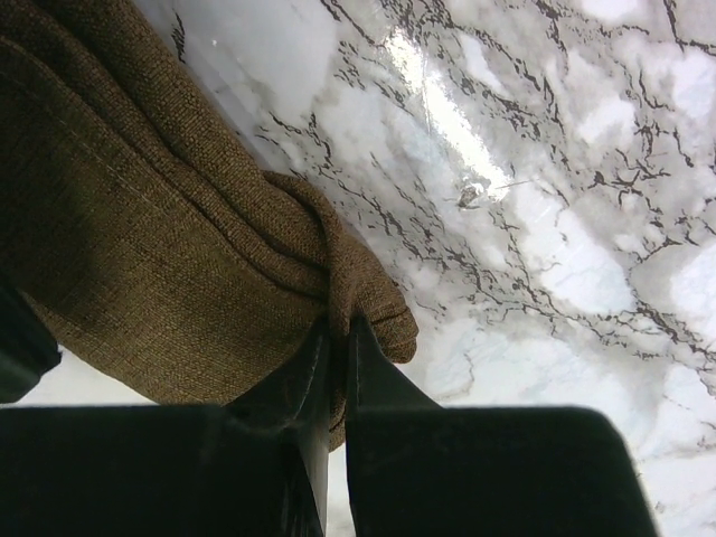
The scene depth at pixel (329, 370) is 10.9cm.
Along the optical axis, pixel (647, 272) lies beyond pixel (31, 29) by 6.1cm.
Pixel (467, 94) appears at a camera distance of 12.2cm.
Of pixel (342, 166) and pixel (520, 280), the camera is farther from pixel (520, 280).
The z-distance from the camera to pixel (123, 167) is 11.3cm.
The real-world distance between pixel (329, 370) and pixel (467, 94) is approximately 8.4cm.
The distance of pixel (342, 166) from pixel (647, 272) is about 12.0cm.
